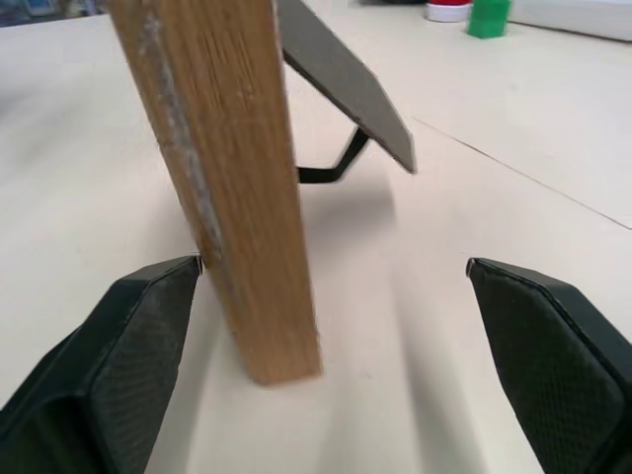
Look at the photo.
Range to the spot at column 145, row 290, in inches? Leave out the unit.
2.8
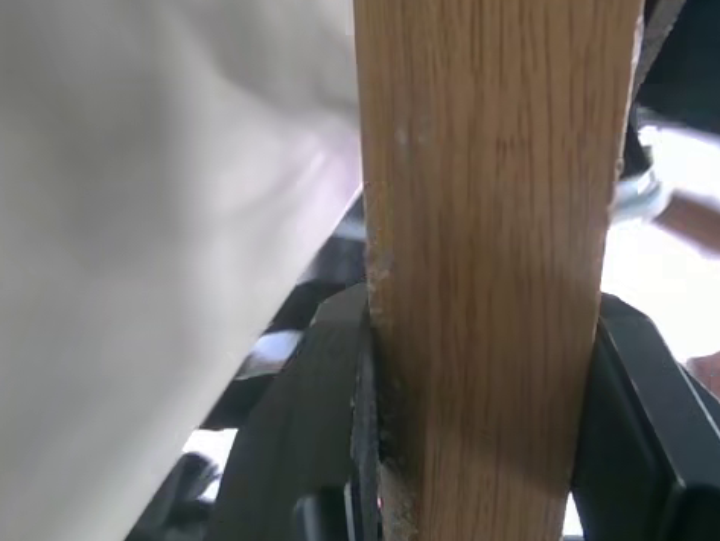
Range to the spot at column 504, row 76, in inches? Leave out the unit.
2.4
